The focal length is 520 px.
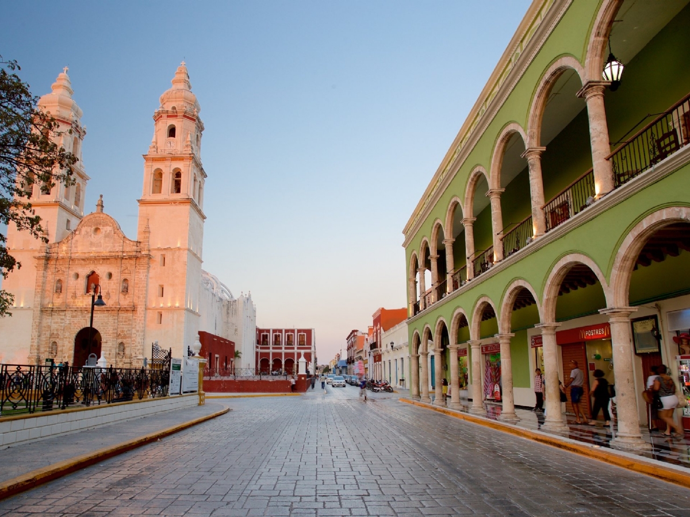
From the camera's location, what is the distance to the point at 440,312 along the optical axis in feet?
67.7

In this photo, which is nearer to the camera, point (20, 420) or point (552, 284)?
point (20, 420)

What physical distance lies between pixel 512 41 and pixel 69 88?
133 feet

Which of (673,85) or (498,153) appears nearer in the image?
(673,85)

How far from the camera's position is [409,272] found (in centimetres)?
2676

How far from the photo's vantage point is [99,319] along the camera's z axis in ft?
120

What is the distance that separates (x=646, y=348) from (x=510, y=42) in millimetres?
7778

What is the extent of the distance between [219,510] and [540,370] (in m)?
13.2

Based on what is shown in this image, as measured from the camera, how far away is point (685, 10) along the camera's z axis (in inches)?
391

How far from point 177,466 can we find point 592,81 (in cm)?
912

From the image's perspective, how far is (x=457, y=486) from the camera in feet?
19.2

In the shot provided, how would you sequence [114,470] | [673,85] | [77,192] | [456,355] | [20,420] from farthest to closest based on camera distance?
[77,192]
[456,355]
[673,85]
[20,420]
[114,470]

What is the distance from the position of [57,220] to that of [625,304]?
4015 cm

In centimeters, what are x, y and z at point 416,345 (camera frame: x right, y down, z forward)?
(346, 429, 2581)

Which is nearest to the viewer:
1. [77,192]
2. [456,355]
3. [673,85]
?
[673,85]

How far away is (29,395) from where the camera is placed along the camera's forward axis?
29.0ft

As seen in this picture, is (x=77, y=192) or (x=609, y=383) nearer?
(x=609, y=383)

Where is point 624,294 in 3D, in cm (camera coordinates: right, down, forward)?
(445, 59, 868)

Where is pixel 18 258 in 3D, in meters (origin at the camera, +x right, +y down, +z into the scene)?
(-25.33, 0.03, 38.33)

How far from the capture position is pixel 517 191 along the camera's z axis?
58.3 feet

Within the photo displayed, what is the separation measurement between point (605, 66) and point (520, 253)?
4.60 m

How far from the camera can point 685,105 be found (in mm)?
10007

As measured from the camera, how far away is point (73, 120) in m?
40.4
